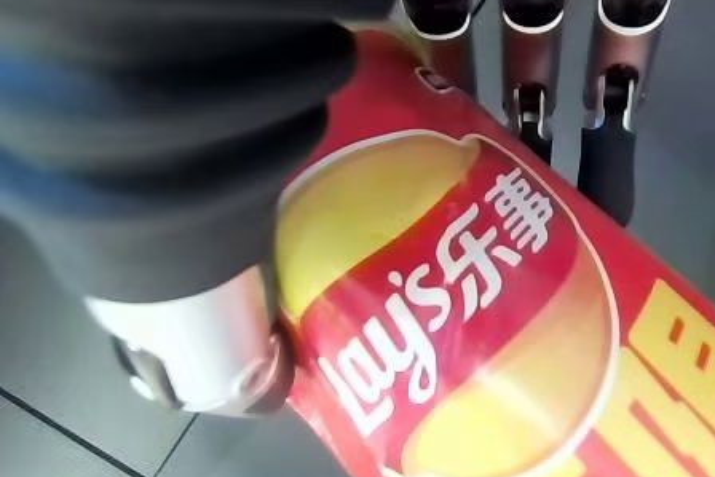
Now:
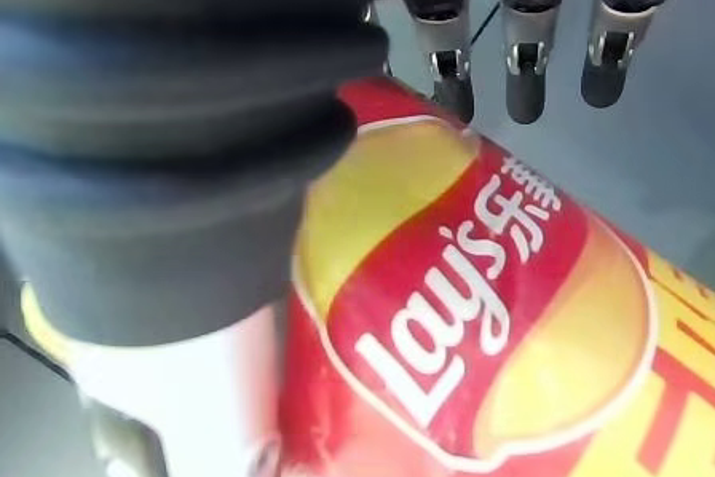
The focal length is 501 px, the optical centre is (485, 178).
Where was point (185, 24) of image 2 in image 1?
on the gripper
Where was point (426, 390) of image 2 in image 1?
moved
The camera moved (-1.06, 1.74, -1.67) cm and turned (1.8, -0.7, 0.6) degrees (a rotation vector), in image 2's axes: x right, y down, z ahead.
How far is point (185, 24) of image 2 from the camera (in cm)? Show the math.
Match in image 1: it moves with the camera, so can't triangulate
Depth ≈ 4.5 cm
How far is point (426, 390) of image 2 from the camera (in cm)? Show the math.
Match in image 1: it moved, so can't triangulate
Depth ≈ 8.1 cm
